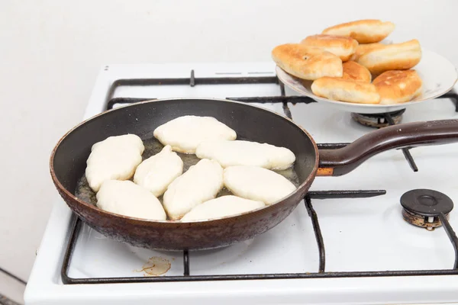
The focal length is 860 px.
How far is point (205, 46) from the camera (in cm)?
140.2
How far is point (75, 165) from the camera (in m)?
0.913
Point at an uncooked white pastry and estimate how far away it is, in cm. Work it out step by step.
Location: (246, 154)
Edges: (196, 149), (295, 158)
Apparent size = sqrt((295 - 196)^2 + (158 - 149)^2) = 99 px
Real size: about 10.5 cm
Depth = focal length * real size / apparent size = 860 * 10.5 / 99 = 91.2 cm
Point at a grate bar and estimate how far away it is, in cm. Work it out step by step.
Location: (317, 233)
Edges: (308, 195), (324, 271)
Apparent size = sqrt((324 - 308)^2 + (271 - 195)^2) = 78 px
Real size: about 7.6 cm
Depth = focal length * real size / apparent size = 860 * 7.6 / 78 = 83.8 cm
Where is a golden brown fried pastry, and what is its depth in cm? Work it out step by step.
Location: (307, 61)
Edges: (272, 53), (342, 69)
Apparent size = sqrt((342 - 272)^2 + (69 - 53)^2) = 72 px
Real size: about 8.8 cm
Depth = focal length * real size / apparent size = 860 * 8.8 / 72 = 105.1 cm
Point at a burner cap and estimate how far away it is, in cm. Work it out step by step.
Location: (427, 202)
Edges: (401, 200), (453, 205)
Apparent size = sqrt((453 - 401)^2 + (205 - 200)^2) = 52 px
Real size: about 5.3 cm
Depth = focal length * real size / apparent size = 860 * 5.3 / 52 = 87.7 cm
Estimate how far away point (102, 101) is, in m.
1.118
